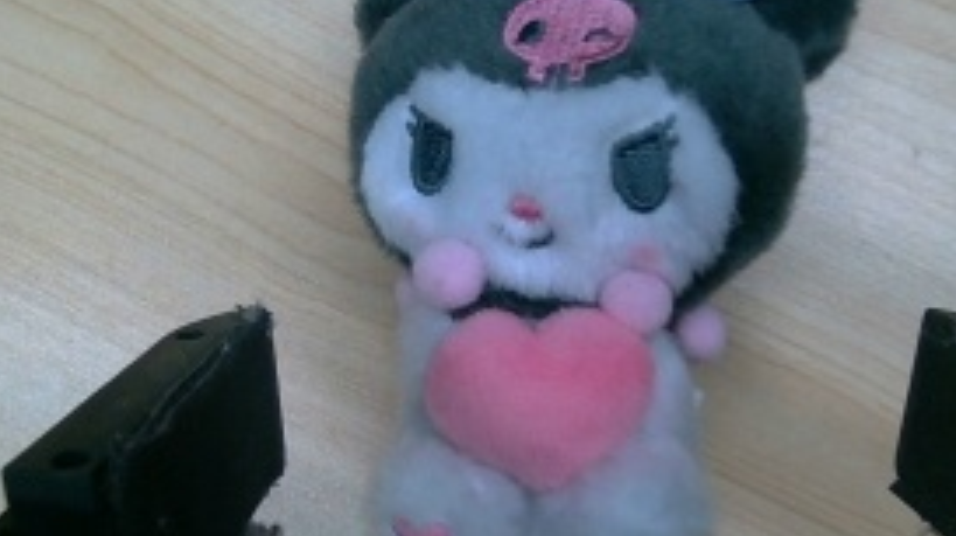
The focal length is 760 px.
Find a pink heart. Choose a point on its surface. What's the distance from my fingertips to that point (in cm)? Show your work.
Where the fingertips would meet: pixel (587, 362), depth ≈ 11.2 cm
Pink heart: pixel (537, 390), depth ≈ 10.2 cm
Forward = object depth − fingertip depth = 10.2 − 11.2 = -1.0 cm
Right of the fingertips ≈ -0.7 cm
Down from the fingertips ≈ 0.3 cm
Distance = √(forward² + right² + down²) = √((-1.0)² + (-0.7)² + 0.3²) = 1.3 cm
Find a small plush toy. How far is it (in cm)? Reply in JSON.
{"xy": [597, 33], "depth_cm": 10.7}
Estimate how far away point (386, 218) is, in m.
0.116
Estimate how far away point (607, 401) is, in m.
0.103
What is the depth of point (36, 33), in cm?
15.1
